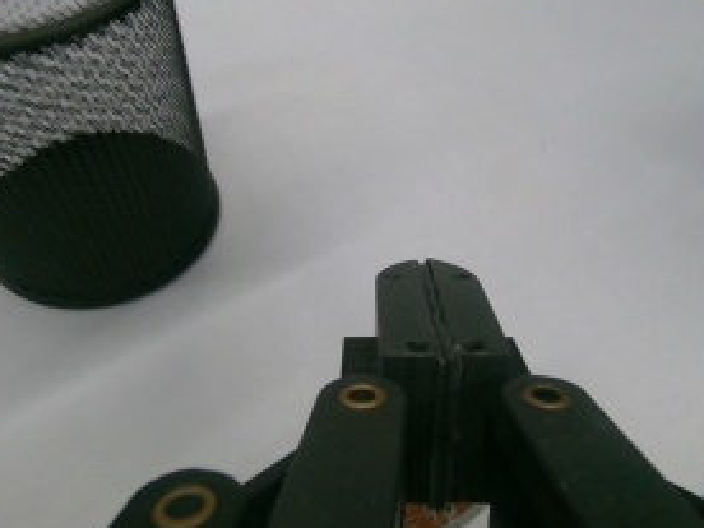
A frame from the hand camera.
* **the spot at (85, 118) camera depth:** 13.6 centimetres
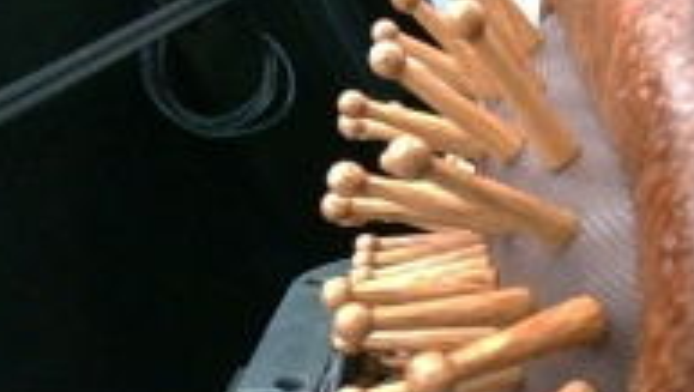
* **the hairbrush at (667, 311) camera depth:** 6.2 centimetres
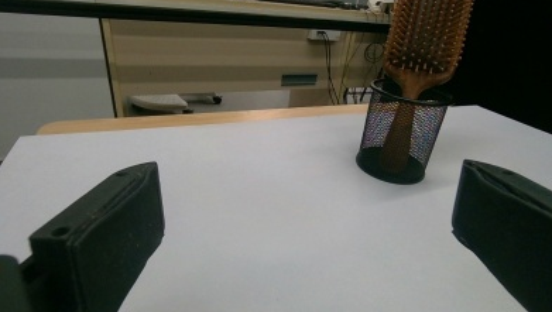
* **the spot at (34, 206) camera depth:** 26.0 centimetres
